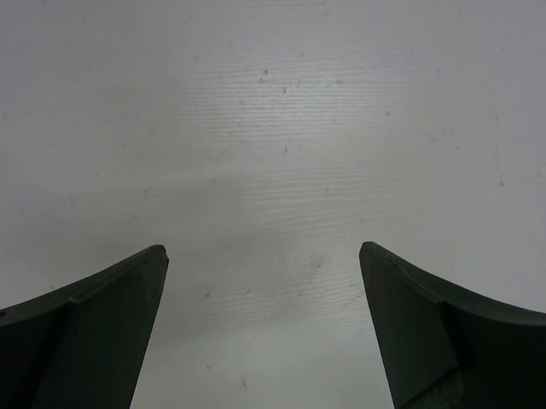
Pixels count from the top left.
The surface at (11, 297) has a depth from the camera of 24.5 centimeters.
The camera is separated from the surface at (155, 48) by 23.4 centimeters.
Comparing the surface at (30, 383) with the surface at (386, 154), the nearer to the camera is the surface at (30, 383).
Looking through the camera, the surface at (496, 297) is about 30.9 centimeters away.
In camera coordinates, the surface at (353, 257) has a depth of 28.2 centimeters.
From the surface at (49, 101) to the surface at (155, 48) it is 8.2 centimeters.
The range from the camera to the surface at (49, 101) is 22.9 centimeters.
